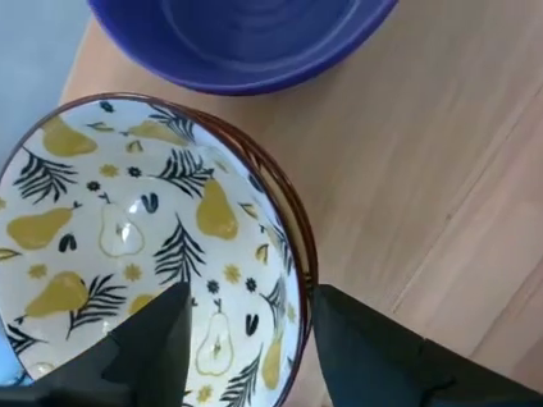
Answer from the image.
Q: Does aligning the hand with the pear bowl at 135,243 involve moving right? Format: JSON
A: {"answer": false}
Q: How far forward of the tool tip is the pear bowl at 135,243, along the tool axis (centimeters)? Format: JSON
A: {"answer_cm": 6.2}
